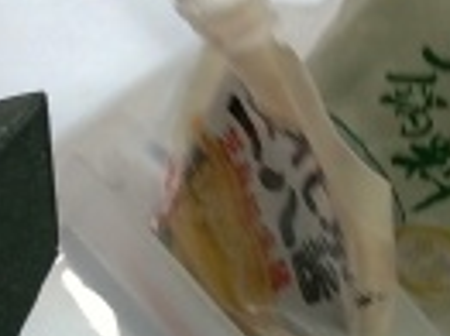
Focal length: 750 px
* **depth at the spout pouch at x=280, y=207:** 0.194 m
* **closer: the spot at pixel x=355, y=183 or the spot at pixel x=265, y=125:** the spot at pixel x=355, y=183
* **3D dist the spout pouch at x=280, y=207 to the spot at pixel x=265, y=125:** 0.022 m
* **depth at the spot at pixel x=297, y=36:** 0.277 m
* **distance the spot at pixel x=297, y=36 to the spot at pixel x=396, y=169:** 0.065 m
